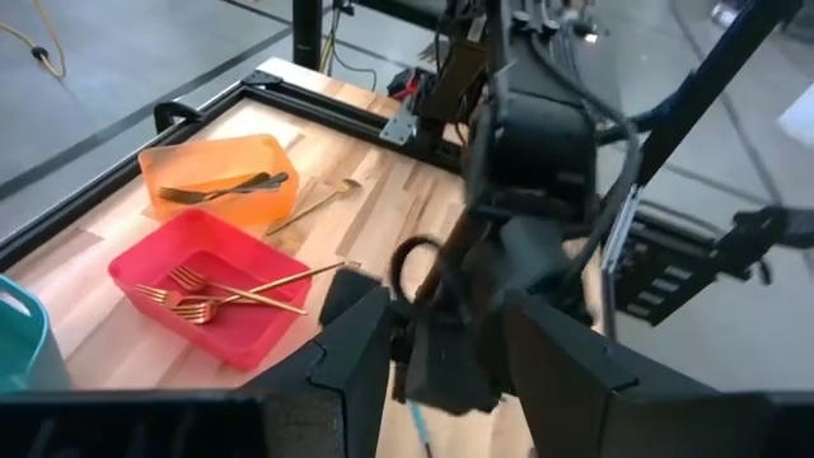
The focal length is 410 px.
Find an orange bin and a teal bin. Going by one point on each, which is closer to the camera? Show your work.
Orange bin: pixel (207, 166), depth: about 61.8 cm
Teal bin: pixel (32, 364), depth: about 30.7 cm
Comparison: 30.7 < 61.8
Closer: teal bin
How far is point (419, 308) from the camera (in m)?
0.303
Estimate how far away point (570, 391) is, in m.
0.070
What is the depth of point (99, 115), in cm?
195.7
